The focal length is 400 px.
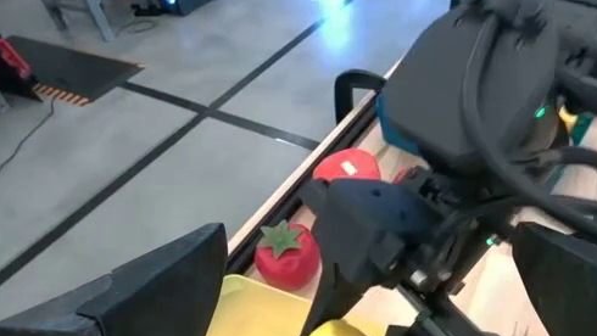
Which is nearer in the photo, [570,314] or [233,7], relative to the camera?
[570,314]

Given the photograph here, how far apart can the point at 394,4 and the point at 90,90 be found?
2.23 m

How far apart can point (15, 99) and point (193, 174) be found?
1.53m

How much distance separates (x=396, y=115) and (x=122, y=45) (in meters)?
3.25

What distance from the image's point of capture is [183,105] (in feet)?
7.56

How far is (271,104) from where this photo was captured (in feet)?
7.22

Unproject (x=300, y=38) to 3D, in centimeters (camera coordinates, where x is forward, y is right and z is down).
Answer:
(278.0, 1.8, -90.6)

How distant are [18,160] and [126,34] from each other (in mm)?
1411

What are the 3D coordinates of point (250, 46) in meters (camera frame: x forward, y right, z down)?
(2.769, -0.325, -0.834)

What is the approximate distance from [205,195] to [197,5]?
224.3 cm

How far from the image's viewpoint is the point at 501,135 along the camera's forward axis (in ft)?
0.45

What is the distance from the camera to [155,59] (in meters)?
2.78

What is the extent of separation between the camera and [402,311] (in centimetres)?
38.7

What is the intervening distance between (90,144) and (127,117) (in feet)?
0.81

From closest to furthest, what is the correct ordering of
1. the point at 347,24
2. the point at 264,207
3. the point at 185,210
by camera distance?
the point at 264,207 → the point at 185,210 → the point at 347,24

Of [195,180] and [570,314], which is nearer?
[570,314]

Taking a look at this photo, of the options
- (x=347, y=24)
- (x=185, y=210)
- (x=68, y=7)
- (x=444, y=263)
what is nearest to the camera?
(x=444, y=263)

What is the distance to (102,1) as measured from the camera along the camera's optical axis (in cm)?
339.0

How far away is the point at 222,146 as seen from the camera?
6.480 feet

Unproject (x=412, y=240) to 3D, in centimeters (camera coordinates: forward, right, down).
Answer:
(17.6, 5.2, 3.3)

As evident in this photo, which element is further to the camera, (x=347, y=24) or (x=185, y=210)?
(x=347, y=24)

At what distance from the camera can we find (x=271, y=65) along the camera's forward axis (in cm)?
254.2

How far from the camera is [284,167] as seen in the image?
5.888 feet
